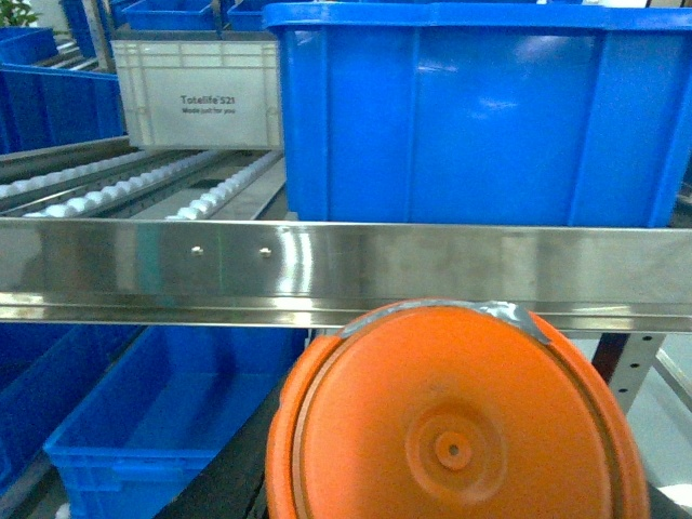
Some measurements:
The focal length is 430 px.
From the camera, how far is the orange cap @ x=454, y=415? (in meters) The estimated depth of the orange cap @ x=454, y=415 from the camera is 0.070 m.
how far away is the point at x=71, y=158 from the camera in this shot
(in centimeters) Seen from the camera, the point at x=71, y=158 lies at a depth of 82.6 cm.
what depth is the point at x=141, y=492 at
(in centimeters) Relative to the camera, the point at x=141, y=492 sits at a depth of 64.7 cm.
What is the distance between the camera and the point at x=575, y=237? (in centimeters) The range from the camera to the point at x=575, y=237 is 34.5 cm.
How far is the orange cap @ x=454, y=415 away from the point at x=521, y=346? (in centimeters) The segment joining the orange cap @ x=454, y=415 and the point at x=521, y=346 has a length of 1.6 cm.
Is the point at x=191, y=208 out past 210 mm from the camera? Yes.
